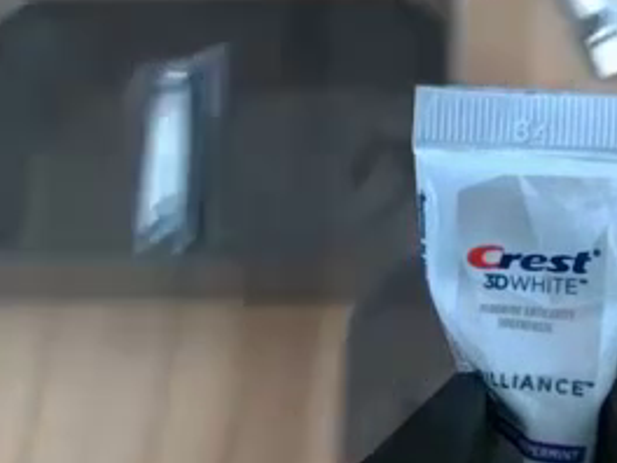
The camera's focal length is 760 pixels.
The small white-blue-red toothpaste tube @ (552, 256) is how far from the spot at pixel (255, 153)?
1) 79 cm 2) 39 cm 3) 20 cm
3)
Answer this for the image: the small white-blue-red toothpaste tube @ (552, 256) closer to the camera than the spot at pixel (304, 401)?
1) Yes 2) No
1)
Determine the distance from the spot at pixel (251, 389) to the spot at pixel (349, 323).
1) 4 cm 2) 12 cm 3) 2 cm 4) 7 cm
1)
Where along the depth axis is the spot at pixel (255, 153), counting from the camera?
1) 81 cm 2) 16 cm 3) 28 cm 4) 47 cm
3)
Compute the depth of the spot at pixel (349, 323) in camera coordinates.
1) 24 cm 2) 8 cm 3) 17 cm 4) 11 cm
1)
